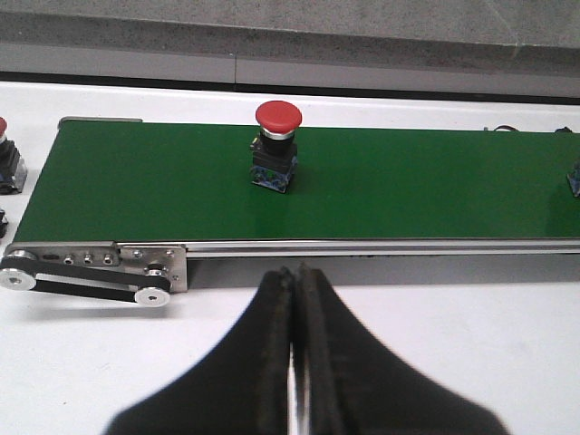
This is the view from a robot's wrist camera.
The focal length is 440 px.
Operator: Give me the difference in range between pixel <426, 106> and pixel <363, 280>, the first being farther.
Robot: Close to 20.9 cm.
Operator: Give me the difference in range between pixel <314, 49> and pixel <492, 235>, the first being farther.
Robot: Close to 18.7 cm.
Operator: Give me the difference in range between pixel <537, 272> and pixel <392, 216>, the first being farther.
Robot: Close to 6.3 cm.
Operator: How far is pixel <492, 235> to pixel <541, 409>?
Robot: The distance is about 14.2 cm.
Operator: How far off is pixel <363, 280> from pixel <314, 49>?
Robot: ~30.9 cm
Operator: How far does the camera sit from pixel <541, 409>?
Robot: It's roughly 35.8 cm from the lens.
